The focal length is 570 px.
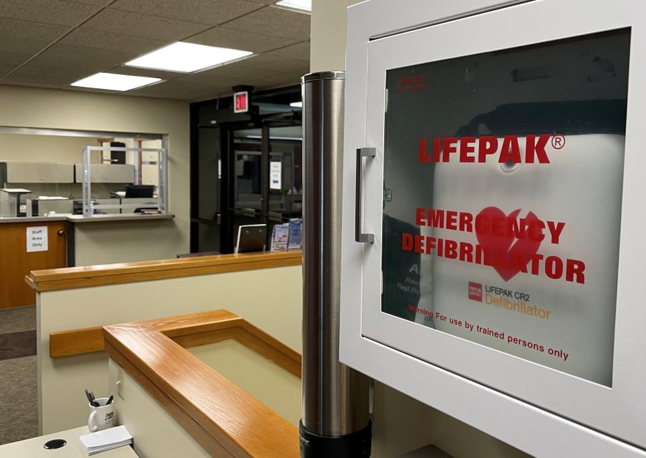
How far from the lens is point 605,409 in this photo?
0.53 m

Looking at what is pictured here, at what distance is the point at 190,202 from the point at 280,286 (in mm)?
4230

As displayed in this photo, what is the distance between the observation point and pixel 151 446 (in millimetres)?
1949

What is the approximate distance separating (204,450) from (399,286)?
3.42 feet

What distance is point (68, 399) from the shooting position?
316 cm

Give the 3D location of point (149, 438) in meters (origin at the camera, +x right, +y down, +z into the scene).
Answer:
(-0.59, 0.72, 1.96)

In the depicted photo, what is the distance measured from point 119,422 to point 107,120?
227 inches

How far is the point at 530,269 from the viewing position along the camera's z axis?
61 cm

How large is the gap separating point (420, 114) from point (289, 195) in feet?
17.9

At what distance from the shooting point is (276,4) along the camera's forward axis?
3.09 m

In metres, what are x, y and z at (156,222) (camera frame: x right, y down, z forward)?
(-2.22, -0.09, 7.64)

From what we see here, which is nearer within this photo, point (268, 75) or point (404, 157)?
point (404, 157)

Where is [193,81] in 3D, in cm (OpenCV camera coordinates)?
(-135, -153, 594)

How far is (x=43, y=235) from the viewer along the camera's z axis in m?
6.59

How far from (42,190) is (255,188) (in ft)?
8.86

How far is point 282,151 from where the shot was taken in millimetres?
6262

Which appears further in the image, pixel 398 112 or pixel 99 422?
pixel 99 422

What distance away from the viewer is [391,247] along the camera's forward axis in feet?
2.55

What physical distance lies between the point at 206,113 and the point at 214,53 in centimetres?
309

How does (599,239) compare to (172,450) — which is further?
(172,450)

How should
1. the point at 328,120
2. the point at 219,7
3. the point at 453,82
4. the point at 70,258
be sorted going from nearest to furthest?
1. the point at 453,82
2. the point at 328,120
3. the point at 219,7
4. the point at 70,258

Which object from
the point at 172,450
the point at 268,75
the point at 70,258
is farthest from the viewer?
the point at 70,258

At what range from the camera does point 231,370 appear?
9.02ft
